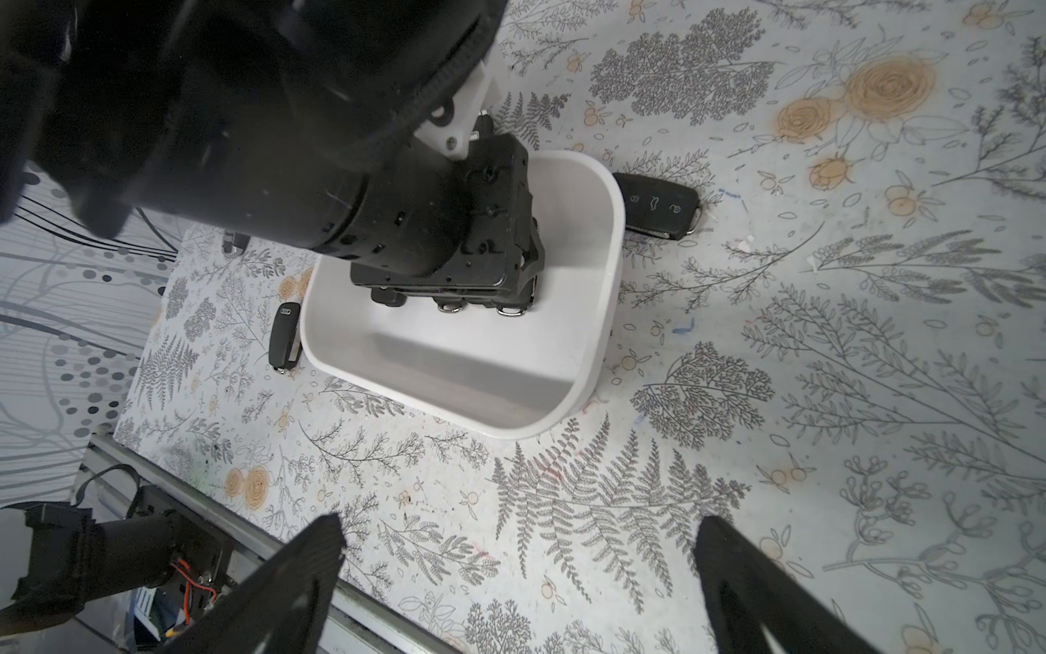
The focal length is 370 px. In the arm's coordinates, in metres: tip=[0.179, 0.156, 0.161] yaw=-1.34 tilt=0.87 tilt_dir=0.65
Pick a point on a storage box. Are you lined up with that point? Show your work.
Storage box: pixel (614, 272)
Spot straight below the gripper: (626, 488)
Error right in the picture ≈ 0.015 m, ignoring height (the point only appears left of the landing spot because of the viewpoint)
Error up in the picture ≈ 0.102 m
Picture right, in the arm's axes = (cos(yaw), sin(yaw)) = (cos(-1.34), sin(-1.34)) = (0.229, -0.973)
Picture up, in the arm's axes = (-sin(yaw), cos(yaw)) = (0.973, 0.229)
Move = error right * picture right + error up * picture up = 0.015 * (0.229, -0.973) + 0.102 * (0.973, 0.229) = (0.103, 0.009) m
New position = tip + move = (0.179, 0.156) + (0.103, 0.009) = (0.282, 0.165) m
Distance to move = sqrt(0.103^2 + 0.009^2) = 0.103 m
Lined up (within 0.02 m)? 0.103 >= 0.02, so no
